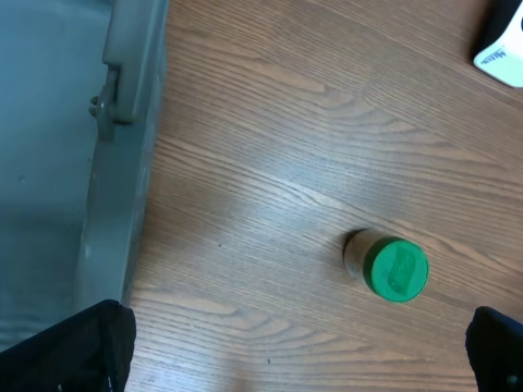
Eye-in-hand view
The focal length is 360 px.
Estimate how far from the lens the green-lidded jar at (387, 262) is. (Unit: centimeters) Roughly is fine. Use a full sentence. The depth of the green-lidded jar at (387, 262) is 36 cm.
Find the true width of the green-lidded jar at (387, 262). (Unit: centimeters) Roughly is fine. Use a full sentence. Measured across, the green-lidded jar at (387, 262) comes to 6 cm.
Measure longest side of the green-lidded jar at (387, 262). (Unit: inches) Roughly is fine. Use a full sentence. At full length, the green-lidded jar at (387, 262) measures close to 4 in.
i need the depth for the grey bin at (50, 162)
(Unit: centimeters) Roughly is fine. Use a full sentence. In camera coordinates, the grey bin at (50, 162) has a depth of 36 cm.
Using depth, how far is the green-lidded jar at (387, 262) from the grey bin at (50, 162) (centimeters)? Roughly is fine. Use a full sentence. The grey bin at (50, 162) lies at a distance from the green-lidded jar at (387, 262) of about 36 cm.
